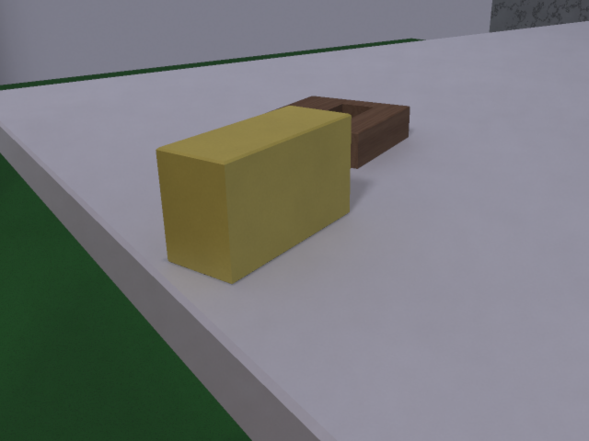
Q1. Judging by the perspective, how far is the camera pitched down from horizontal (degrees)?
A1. 23

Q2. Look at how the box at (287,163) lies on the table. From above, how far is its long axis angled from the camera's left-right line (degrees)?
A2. 54

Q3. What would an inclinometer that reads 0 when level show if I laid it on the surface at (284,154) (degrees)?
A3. 90

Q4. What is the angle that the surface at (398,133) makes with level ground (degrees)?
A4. 90

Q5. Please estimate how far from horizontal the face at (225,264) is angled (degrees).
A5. 90

